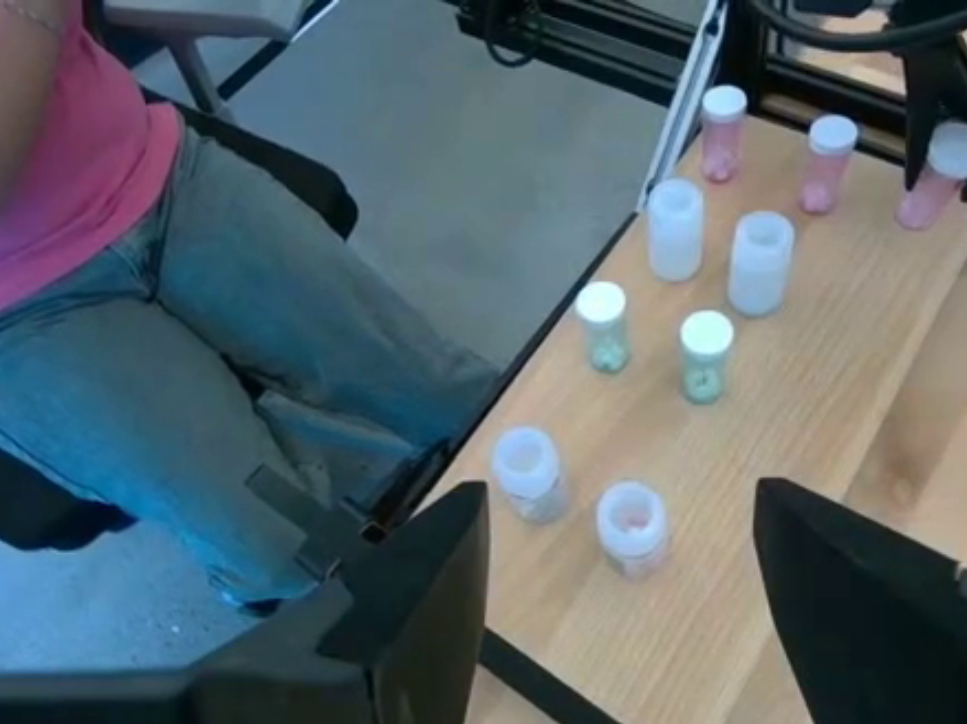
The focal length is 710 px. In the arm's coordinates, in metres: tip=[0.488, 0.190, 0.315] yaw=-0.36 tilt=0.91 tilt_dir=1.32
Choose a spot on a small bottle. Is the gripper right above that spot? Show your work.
Small bottle: pixel (957, 152)
Going straight down, the gripper lands at: (671, 719)
Gap right in the picture ≈ 0.160 m
Gap up in the picture ≈ 0.240 m
Picture right, in the arm's axes = (cos(yaw), sin(yaw)) = (cos(-0.36), sin(-0.36)) = (0.936, -0.352)
Picture up, in the arm's axes = (-sin(yaw), cos(yaw)) = (0.352, 0.936)
Move = gap right × picture right + gap up × picture up = 0.160 × (0.936, -0.352) + 0.240 × (0.352, 0.936) = (0.234, 0.168) m
New position = tip + move = (0.488, 0.190) + (0.234, 0.168) = (0.722, 0.358) m
Length of the move = √(0.234² + 0.168²) = 0.288 m
Lined up (within 0.02 m)? 0.288 ≥ 0.02, so no
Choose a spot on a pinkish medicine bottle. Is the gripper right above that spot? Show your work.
Pinkish medicine bottle: pixel (723, 106)
Going straight down, the gripper lands at: (671, 719)
Gap right in the picture ≈ 0.059 m
Gap up in the picture ≈ 0.350 m
Picture right, in the arm's axes = (cos(yaw), sin(yaw)) = (cos(-0.36), sin(-0.36)) = (0.936, -0.352)
Picture up, in the arm's axes = (-sin(yaw), cos(yaw)) = (0.352, 0.936)
Move = gap right × picture right + gap up × picture up = 0.059 × (0.936, -0.352) + 0.350 × (0.352, 0.936) = (0.178, 0.307) m
New position = tip + move = (0.488, 0.190) + (0.178, 0.307) = (0.666, 0.497) m
Length of the move = √(0.178² + 0.307²) = 0.355 m
Lined up (within 0.02 m)? 0.355 ≥ 0.02, so no
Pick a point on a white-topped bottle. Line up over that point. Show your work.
White-topped bottle: pixel (635, 529)
Going straight down, the gripper lands at: (671, 719)
Gap right in the picture ≈ -0.011 m
Gap up in the picture ≈ 0.077 m
Picture right, in the arm's axes = (cos(yaw), sin(yaw)) = (cos(-0.36), sin(-0.36)) = (0.936, -0.352)
Picture up, in the arm's axes = (-sin(yaw), cos(yaw)) = (0.352, 0.936)
Move = gap right × picture right + gap up × picture up = -0.011 × (0.936, -0.352) + 0.077 × (0.352, 0.936) = (0.017, 0.076) m
New position = tip + move = (0.488, 0.190) + (0.017, 0.076) = (0.505, 0.266) m
Length of the move = √(0.017² + 0.076²) = 0.078 m
Already lined up (within 0.02 m)? 0.078 ≥ 0.02, so no
